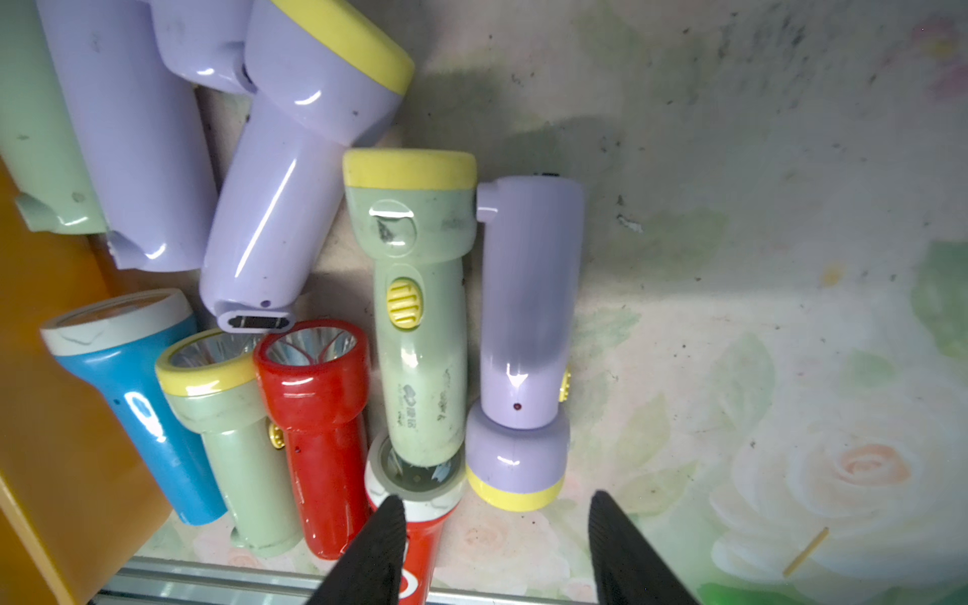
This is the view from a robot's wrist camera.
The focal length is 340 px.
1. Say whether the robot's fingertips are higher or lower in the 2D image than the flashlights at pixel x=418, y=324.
Lower
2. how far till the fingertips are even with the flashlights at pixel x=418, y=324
4.9 centimetres
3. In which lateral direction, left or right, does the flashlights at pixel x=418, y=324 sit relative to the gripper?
Left
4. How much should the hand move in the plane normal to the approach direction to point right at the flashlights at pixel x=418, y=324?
2.7 centimetres left, 2.7 centimetres up
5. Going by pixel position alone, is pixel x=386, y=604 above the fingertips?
No
